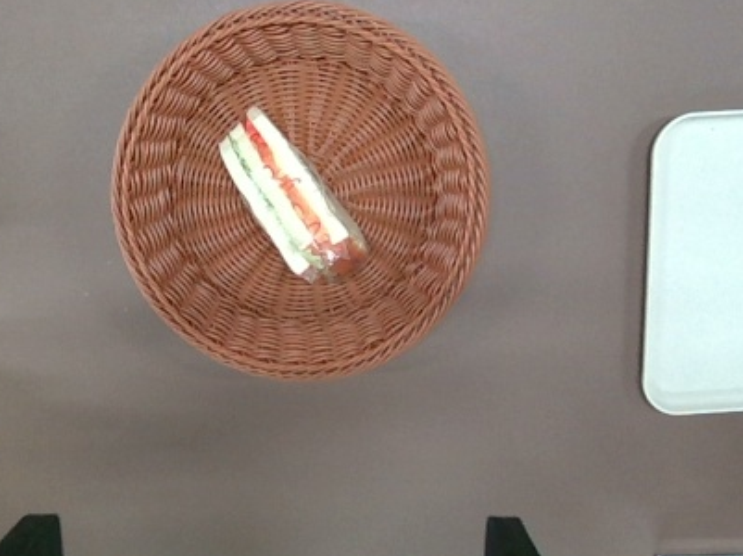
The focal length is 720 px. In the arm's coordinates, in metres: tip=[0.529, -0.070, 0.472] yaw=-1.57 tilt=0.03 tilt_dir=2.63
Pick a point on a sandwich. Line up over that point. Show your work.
Sandwich: at (289, 199)
Going straight down, the gripper lands at: (320, 276)
Offset right in the image: about -0.022 m
Offset up in the image: about 0.052 m
Image right, in the arm's axes = (cos(yaw), sin(yaw)) = (cos(-1.57), sin(-1.57)) = (0.001, -1.000)
Image up, in the arm's axes = (-sin(yaw), cos(yaw)) = (1.000, 0.001)
Move = offset right * image right + offset up * image up = -0.022 * (0.001, -1.000) + 0.052 * (1.000, 0.001) = (0.052, 0.022) m
Target = tip + move = (0.529, -0.070) + (0.052, 0.022) = (0.581, -0.048) m
Length of the move = sqrt(0.052^2 + 0.022^2) = 0.056 m
Already lined up (within 0.02 m)? 0.056 >= 0.02, so no
